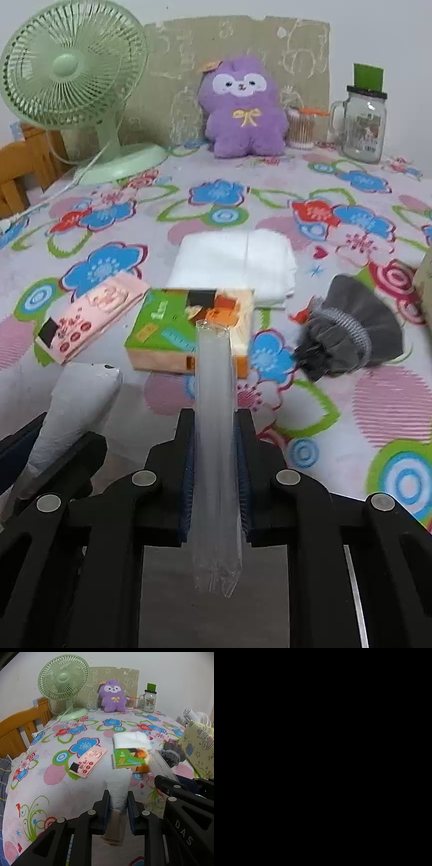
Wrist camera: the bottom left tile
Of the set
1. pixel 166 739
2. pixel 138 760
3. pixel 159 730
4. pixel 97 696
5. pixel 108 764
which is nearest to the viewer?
pixel 138 760

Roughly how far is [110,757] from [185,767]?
7.30 inches

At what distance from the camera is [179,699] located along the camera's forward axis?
23.03 inches

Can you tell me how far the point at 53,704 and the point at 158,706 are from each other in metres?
0.734

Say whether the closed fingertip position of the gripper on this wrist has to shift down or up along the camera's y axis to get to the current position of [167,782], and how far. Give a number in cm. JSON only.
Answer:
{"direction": "up", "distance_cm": 2.0}

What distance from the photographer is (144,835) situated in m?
0.102

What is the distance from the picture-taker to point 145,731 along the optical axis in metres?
0.324

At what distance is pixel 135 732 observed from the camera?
25.1 cm

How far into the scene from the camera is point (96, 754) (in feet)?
0.718

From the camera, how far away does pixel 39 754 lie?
24.3 centimetres

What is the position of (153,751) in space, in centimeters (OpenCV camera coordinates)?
(11.7, -2.0, 23.6)

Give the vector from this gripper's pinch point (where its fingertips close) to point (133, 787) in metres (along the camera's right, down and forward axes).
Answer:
(0.031, 0.003, 0.037)

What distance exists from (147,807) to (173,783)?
0.068 metres

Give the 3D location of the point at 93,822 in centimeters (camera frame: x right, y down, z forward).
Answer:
(-1.1, 4.7, 6.5)

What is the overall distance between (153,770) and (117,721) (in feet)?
1.007

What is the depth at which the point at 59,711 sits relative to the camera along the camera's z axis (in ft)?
1.788

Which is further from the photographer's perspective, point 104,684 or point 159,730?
point 104,684

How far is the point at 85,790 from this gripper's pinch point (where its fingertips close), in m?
0.063

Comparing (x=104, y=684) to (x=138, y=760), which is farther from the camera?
(x=104, y=684)

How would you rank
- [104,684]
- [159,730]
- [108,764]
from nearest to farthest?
1. [108,764]
2. [159,730]
3. [104,684]

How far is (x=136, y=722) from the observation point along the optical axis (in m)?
0.382

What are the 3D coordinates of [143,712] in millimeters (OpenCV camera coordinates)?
(201, -266, 507)

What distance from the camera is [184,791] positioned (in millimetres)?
66

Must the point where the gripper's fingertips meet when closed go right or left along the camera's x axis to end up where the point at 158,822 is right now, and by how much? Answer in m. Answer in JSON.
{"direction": "right", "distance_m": 0.023}

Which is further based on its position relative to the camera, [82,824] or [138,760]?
[138,760]

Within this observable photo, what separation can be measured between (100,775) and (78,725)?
0.871 feet

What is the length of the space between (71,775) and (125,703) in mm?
483
